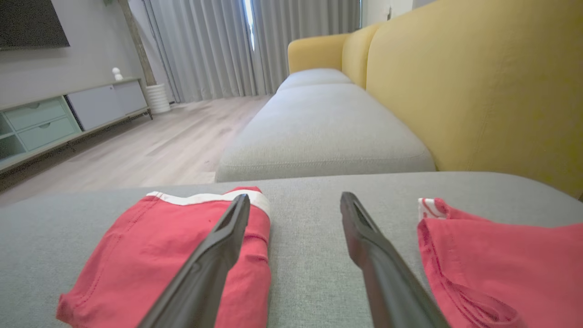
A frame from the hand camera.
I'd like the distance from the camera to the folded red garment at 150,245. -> 19 cm
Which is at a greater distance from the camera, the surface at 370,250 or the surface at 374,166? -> The surface at 374,166
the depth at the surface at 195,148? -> 167 cm
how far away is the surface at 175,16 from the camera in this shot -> 305 cm
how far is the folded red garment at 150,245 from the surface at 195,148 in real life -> 163 cm
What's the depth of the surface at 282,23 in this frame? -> 300 cm
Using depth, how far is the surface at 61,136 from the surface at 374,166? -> 238 cm
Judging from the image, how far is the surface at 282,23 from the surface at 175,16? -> 150 cm
